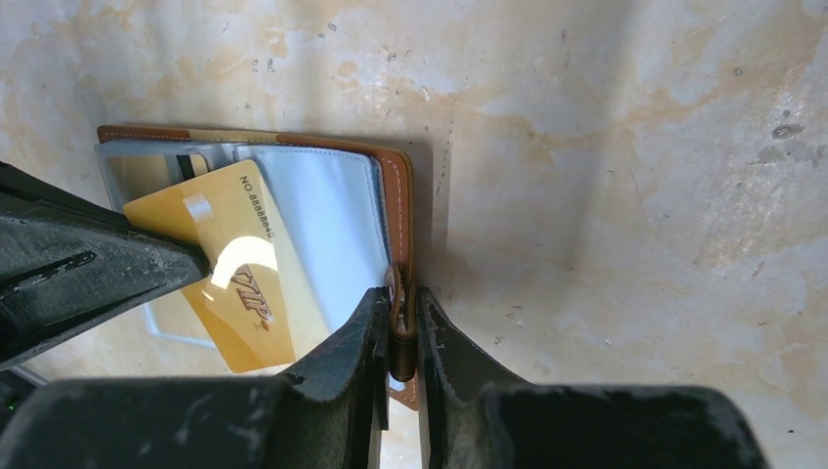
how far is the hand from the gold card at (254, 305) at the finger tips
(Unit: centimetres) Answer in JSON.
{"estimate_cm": 6.9}
